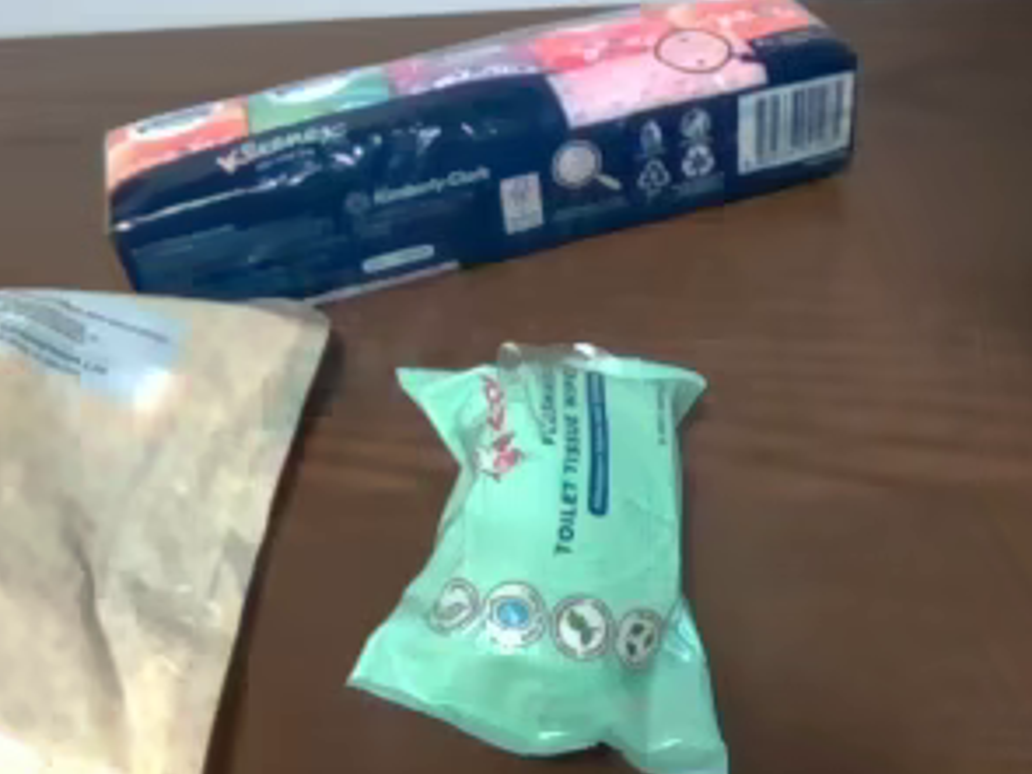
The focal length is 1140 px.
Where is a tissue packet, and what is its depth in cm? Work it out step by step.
Pixel: (453, 159)
Edge pixels: (112, 237), (855, 66)
Span in the image = √((855 - 112)² + (237 - 66)²) = 762 px
Real span ≈ 26.6 cm
Distance from the camera = focal length · real span / span in the image = 1140 · 26.6 / 762 = 39.8 cm
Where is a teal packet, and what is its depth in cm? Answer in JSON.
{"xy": [533, 649], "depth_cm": 24.7}
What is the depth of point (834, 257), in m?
0.402
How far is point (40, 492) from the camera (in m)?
0.292
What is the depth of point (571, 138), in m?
0.393
